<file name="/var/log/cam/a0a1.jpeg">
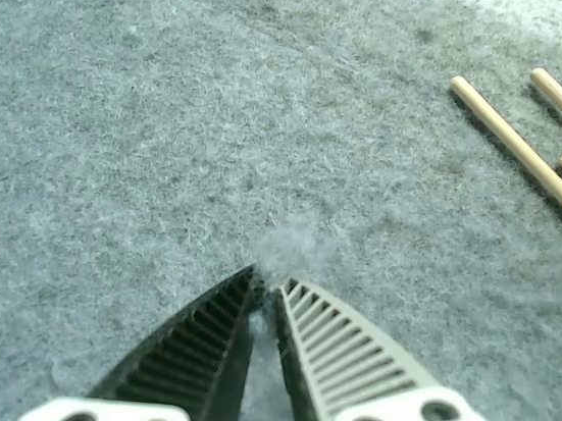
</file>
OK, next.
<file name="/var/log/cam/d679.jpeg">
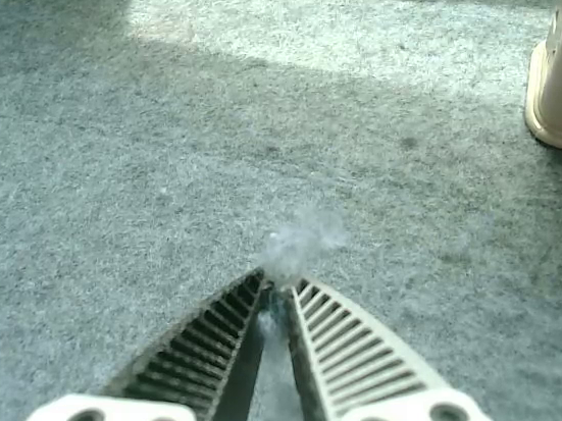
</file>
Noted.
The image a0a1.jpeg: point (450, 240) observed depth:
6.5 in.
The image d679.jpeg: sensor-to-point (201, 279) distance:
8.1 in.
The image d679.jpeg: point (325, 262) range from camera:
7.8 in.
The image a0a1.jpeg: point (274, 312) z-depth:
4.9 in.
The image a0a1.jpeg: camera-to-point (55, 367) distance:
6.1 in.
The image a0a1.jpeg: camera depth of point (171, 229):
6.6 in.
